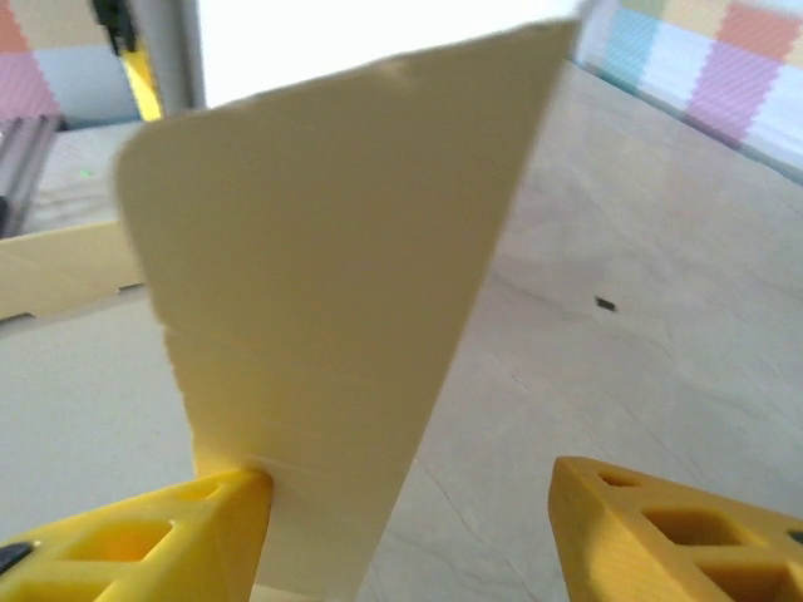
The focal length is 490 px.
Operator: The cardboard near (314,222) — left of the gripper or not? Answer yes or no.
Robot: yes
